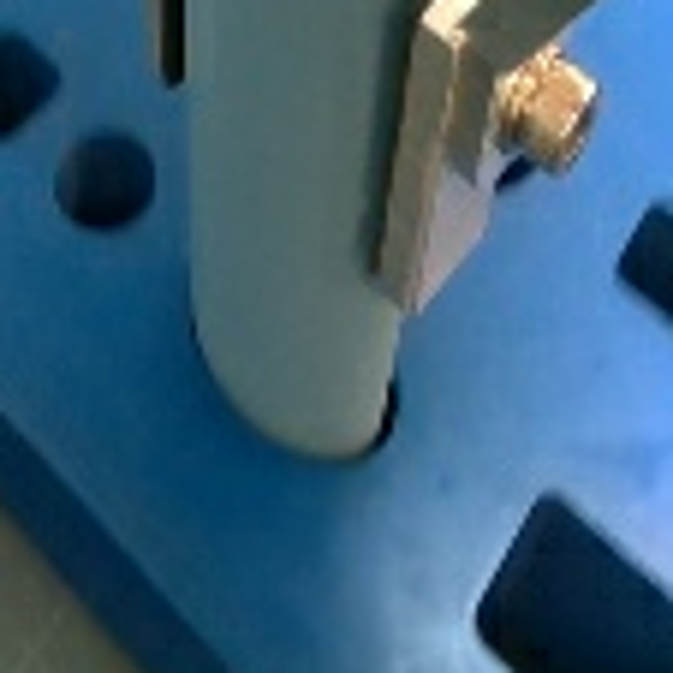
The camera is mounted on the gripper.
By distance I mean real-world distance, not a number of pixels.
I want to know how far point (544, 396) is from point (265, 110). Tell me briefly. Straight line: 0.088 meters.
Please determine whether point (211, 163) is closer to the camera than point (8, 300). Yes
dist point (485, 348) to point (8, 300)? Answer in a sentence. It's about 0.098 meters.
